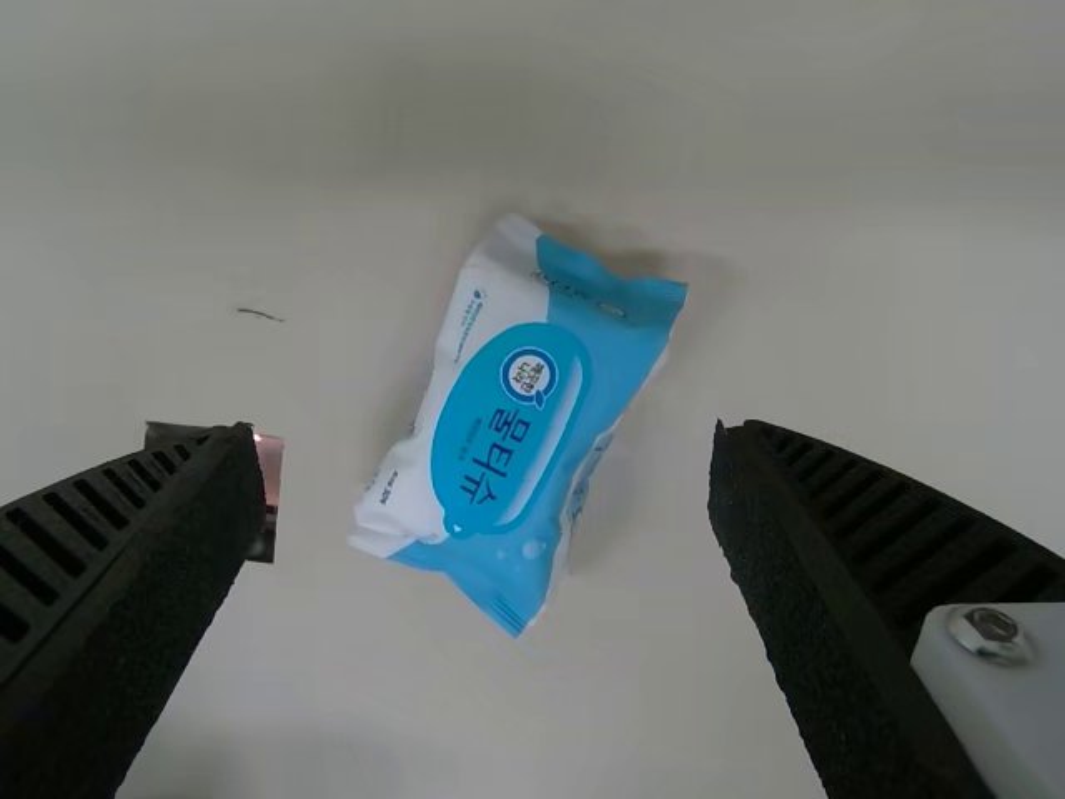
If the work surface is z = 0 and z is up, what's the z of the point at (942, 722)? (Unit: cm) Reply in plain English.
It's 21.9 centimetres up.
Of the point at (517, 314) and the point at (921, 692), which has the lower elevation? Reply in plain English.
The point at (517, 314) is lower.
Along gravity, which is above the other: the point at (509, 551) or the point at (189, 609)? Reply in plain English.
The point at (189, 609) is higher.
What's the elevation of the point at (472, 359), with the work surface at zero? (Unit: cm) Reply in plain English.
Its height is 4.3 centimetres.
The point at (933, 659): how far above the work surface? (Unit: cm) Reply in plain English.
Its height is 21.5 centimetres.
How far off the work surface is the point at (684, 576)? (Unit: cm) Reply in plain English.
Its height is 0.0 centimetres.
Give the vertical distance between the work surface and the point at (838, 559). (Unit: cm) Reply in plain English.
Its height is 19.9 centimetres.
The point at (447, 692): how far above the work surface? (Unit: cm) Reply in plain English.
Its height is 0.0 centimetres.
